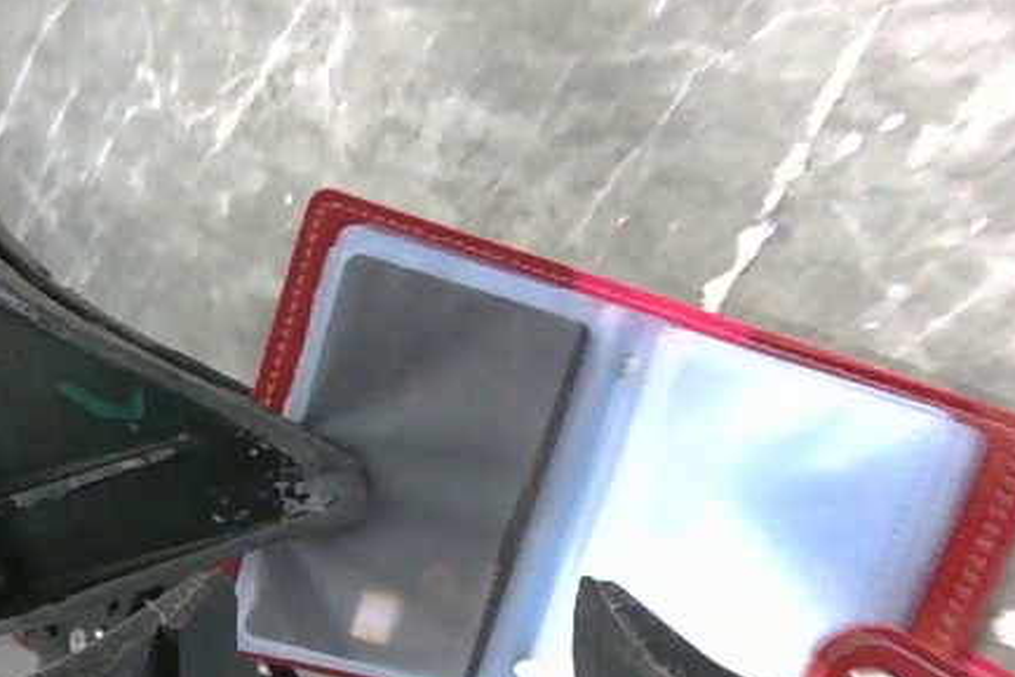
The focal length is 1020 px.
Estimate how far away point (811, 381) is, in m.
0.190
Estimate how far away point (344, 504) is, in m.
0.213
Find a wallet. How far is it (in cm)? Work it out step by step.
Location: (600, 436)
Endpoints: (312, 432), (967, 644)
Span in the image = √((967 - 312)² + (644 - 432)²) = 688 px
Actual span ≈ 13.2 cm
Distance from the camera = focal length × actual span / span in the image = 1020 × 13.2 / 688 = 19.6 cm
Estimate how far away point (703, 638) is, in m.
0.205
